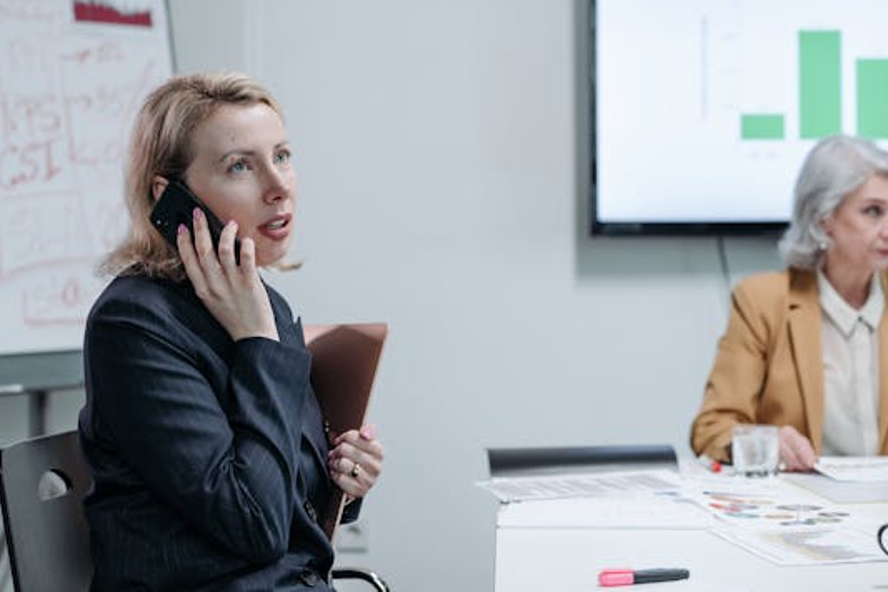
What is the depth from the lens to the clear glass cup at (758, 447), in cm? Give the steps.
Edges: (755, 425), (755, 477)
Actual size parallel to the image plane ~ 9.5 cm
Size in pixels = 477 - 425 = 52 px
Focal length ~ 1270 px
Depth = focal length * actual size / size in pixels = 1270 * 9.5 / 52 = 232.0 cm
